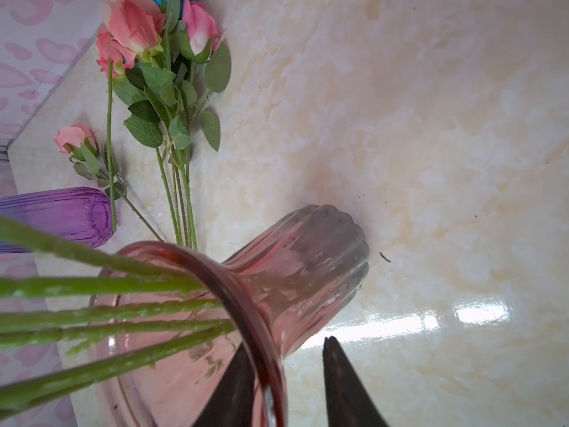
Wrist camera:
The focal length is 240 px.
**How far does the surface at (248, 351) lie from the point of view of this shot?
(A) 122 mm
(B) 75 mm
(C) 47 mm**
B

**How far does the surface at (139, 176) lie from the point of view of this shot?
(A) 196 mm
(B) 94 mm
(C) 411 mm
(D) 45 mm**
C

**How far does the surface at (422, 348) lie from the point of view of this shot?
(A) 245 mm
(B) 374 mm**
A

**How far does the surface at (408, 249) lie from the point of view of this shot?
(A) 46 mm
(B) 243 mm
(C) 80 mm
(D) 140 mm**
B

